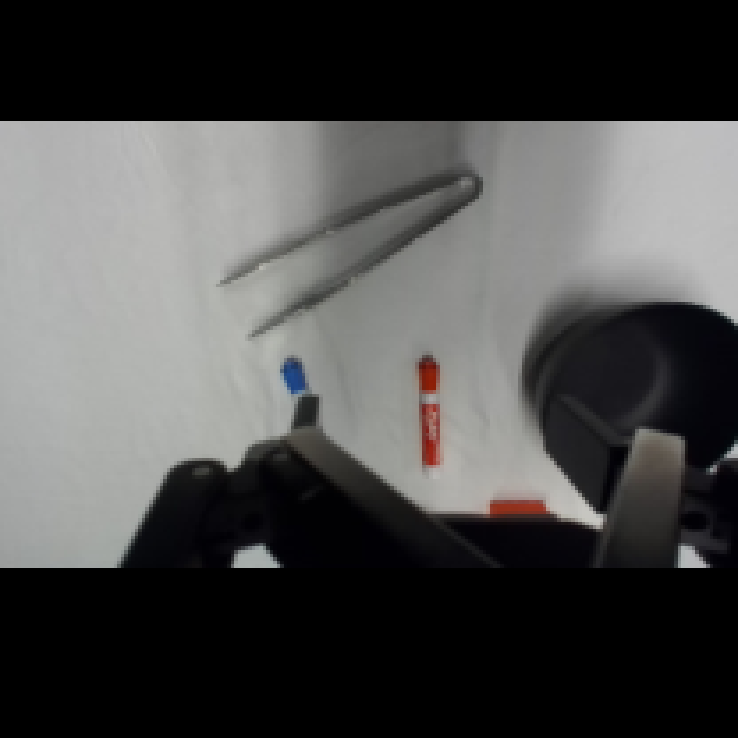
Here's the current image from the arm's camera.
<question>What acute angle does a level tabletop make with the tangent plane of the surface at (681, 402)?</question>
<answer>~43 deg</answer>
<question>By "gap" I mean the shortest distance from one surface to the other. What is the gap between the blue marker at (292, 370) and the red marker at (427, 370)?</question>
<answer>~11 cm</answer>
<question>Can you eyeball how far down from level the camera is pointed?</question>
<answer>~69 deg</answer>
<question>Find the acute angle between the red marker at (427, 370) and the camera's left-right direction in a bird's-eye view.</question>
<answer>~85 deg</answer>
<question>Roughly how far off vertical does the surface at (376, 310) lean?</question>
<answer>~90 deg</answer>
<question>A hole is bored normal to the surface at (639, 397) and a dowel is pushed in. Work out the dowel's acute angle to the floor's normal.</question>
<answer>~3 deg</answer>
